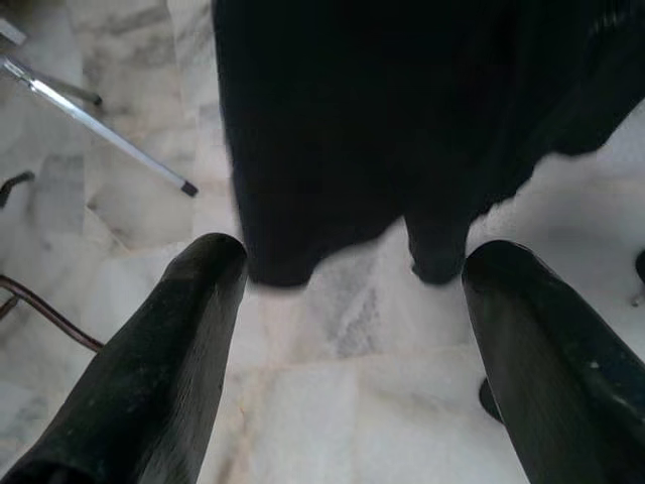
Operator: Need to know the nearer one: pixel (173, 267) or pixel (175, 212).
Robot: Pixel (173, 267).
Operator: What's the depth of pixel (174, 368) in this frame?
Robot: 5.8 cm.
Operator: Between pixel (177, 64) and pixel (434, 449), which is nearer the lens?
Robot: Pixel (434, 449).
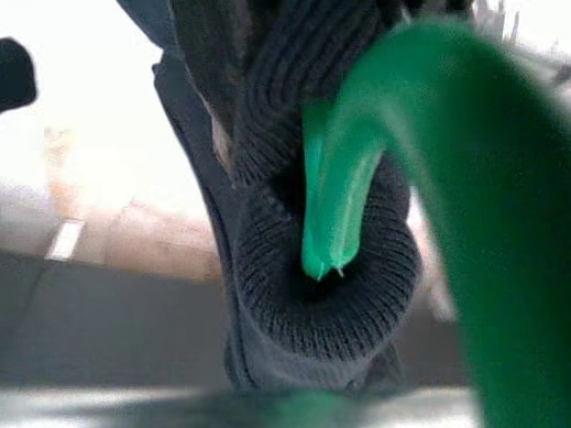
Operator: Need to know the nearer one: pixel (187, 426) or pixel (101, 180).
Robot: Pixel (187, 426).
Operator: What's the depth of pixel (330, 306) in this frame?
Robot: 9.3 cm.
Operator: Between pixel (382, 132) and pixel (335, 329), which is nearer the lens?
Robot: Pixel (382, 132).
